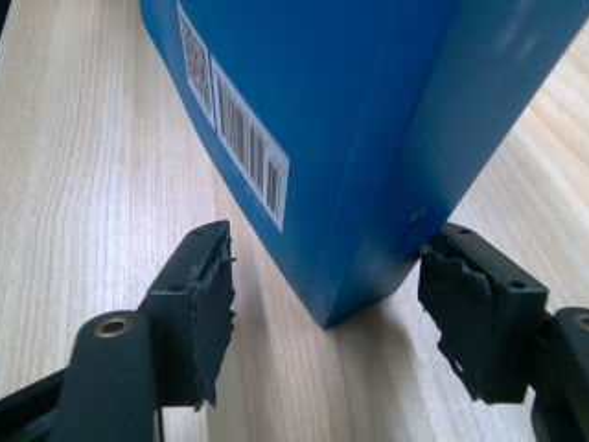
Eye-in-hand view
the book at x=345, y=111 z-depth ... 5.4 cm
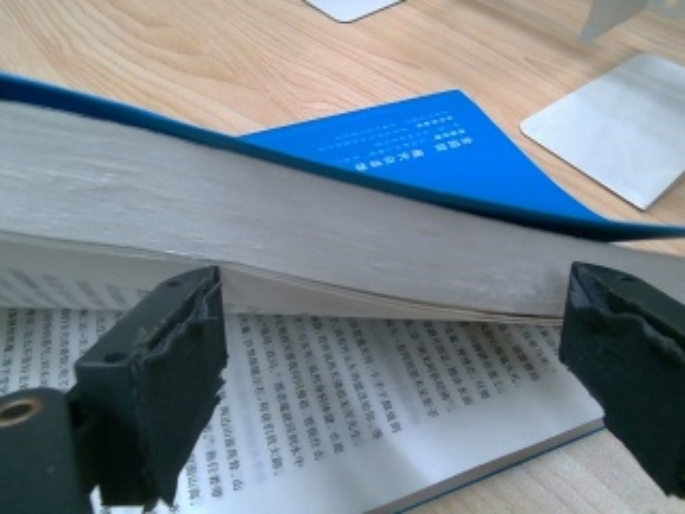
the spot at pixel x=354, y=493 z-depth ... 15.6 cm
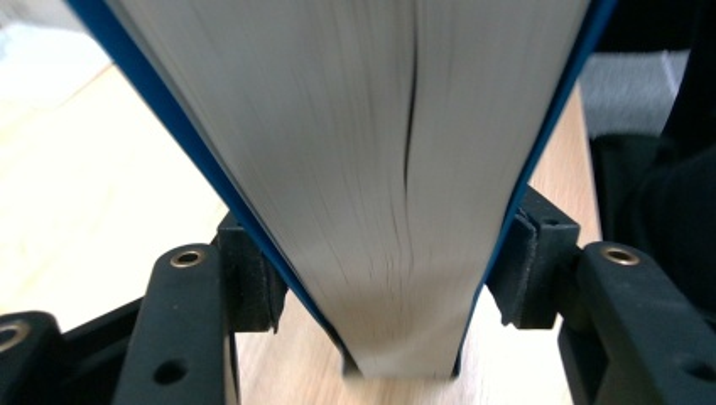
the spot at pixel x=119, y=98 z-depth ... 25.9 cm
